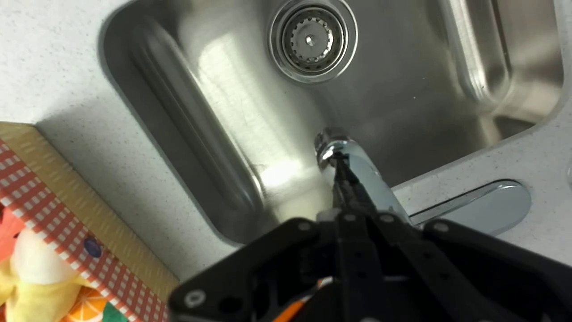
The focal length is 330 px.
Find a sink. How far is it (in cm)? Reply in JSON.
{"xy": [402, 90], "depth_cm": 45.7}
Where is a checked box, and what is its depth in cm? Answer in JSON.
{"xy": [90, 210], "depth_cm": 29.8}
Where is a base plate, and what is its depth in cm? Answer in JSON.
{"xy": [487, 206], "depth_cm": 34.0}
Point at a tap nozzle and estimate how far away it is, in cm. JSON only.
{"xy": [368, 176], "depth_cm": 19.5}
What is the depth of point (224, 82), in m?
0.44
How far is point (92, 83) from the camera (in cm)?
29.1
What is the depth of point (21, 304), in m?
0.26
